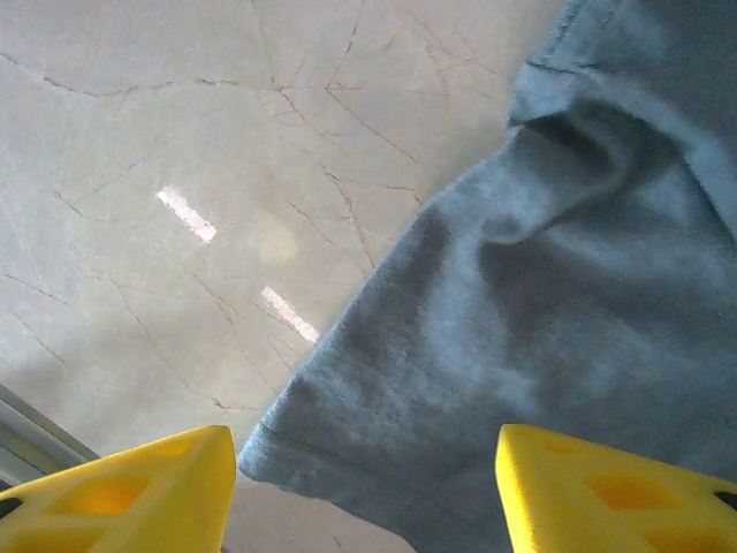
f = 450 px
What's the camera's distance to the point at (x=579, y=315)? 15 centimetres
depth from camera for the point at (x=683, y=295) 15 centimetres
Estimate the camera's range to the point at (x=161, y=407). 17 centimetres
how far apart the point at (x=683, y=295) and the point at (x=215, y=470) 15 centimetres
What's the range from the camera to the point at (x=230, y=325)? 16 centimetres
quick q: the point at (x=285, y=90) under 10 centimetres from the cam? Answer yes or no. no
